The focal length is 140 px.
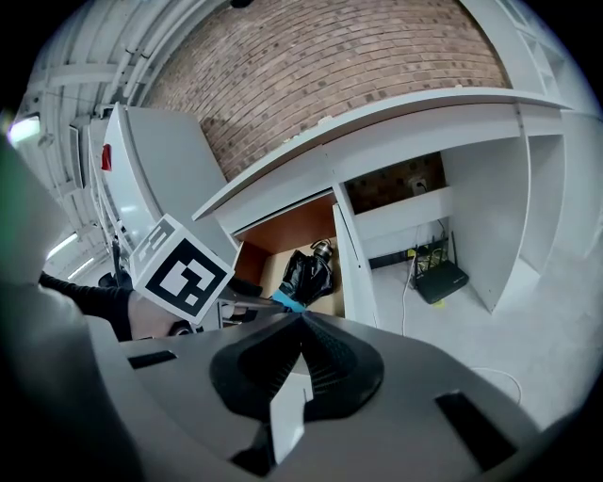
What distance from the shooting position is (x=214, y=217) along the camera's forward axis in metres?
0.668

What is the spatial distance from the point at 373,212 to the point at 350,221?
0.427 metres

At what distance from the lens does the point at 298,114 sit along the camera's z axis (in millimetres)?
602

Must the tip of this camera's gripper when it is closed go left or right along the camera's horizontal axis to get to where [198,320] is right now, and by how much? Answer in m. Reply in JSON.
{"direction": "left", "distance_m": 0.087}

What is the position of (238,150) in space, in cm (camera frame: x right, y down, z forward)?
(-40.0, -57.5, 76.2)

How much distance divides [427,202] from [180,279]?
32.24 inches

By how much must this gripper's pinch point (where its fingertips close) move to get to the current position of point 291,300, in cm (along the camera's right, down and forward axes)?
(-1.4, 5.7, 14.8)

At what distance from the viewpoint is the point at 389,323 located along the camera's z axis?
1.761ft

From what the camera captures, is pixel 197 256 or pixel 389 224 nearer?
pixel 197 256

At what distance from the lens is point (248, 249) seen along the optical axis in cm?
39.3

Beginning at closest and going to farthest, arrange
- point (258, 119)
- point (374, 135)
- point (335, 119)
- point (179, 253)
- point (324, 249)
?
point (179, 253)
point (335, 119)
point (374, 135)
point (324, 249)
point (258, 119)

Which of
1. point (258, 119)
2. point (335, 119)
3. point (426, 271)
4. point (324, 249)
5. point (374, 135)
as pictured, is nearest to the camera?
point (335, 119)

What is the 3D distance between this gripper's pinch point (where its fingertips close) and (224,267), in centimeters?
7.3

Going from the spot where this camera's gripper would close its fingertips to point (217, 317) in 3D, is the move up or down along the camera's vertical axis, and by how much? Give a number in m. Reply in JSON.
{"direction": "down", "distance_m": 0.025}

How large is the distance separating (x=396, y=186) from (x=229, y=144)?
103.1 cm

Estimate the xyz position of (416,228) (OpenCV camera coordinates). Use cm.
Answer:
(61.2, -7.3, 64.8)

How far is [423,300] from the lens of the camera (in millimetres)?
517

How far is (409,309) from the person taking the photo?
0.531m

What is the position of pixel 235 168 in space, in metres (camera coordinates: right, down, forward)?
(-0.444, -0.484, 0.826)

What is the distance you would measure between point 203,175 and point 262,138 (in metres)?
0.393

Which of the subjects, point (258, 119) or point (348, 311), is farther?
point (258, 119)

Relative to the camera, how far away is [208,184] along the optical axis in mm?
678

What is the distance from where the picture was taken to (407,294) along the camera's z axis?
59.3 cm

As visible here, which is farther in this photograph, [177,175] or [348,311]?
[177,175]

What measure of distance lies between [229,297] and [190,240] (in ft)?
0.244

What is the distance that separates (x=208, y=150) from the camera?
71.0cm

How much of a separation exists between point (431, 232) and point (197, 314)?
97.3 cm
